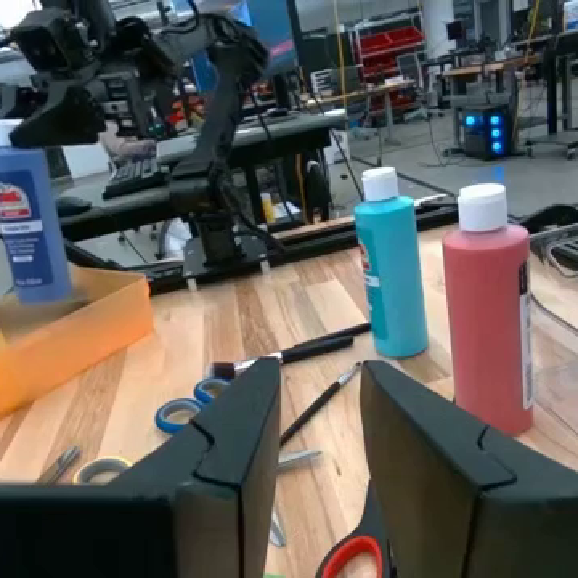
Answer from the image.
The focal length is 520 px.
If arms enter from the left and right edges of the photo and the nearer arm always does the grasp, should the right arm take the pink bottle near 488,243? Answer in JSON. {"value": "yes"}
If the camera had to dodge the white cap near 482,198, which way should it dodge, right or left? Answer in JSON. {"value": "left"}
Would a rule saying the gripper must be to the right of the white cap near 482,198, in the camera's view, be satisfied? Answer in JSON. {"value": "no"}
